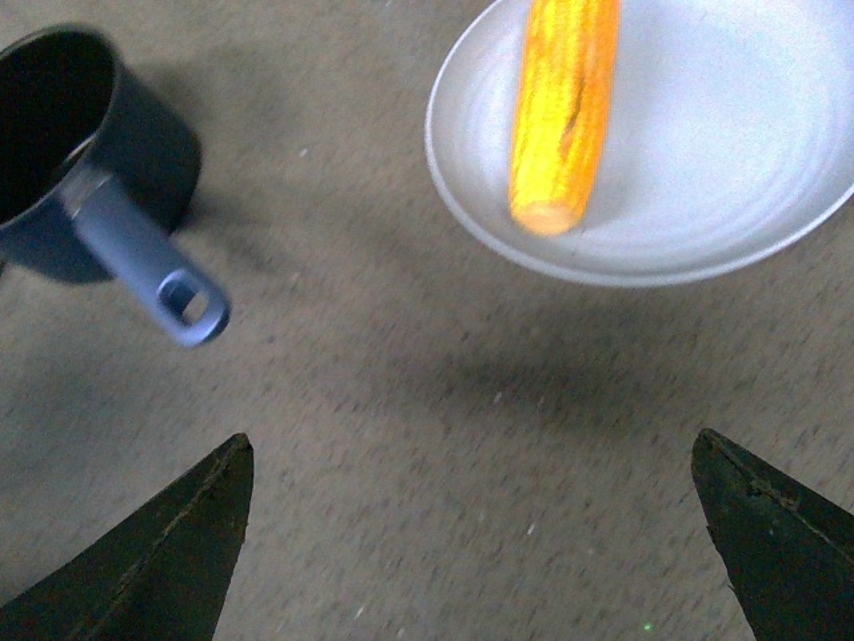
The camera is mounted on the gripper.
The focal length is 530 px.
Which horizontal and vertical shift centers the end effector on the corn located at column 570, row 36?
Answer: right: 6.4 centimetres, up: 6.3 centimetres
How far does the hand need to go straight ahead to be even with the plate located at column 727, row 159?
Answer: 20.1 centimetres
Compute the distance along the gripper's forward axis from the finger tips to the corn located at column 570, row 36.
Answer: 23.1 centimetres
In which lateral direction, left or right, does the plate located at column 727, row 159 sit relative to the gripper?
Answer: right
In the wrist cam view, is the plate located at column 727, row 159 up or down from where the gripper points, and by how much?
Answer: up: 0.9 centimetres
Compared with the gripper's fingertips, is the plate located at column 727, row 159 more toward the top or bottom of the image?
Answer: top
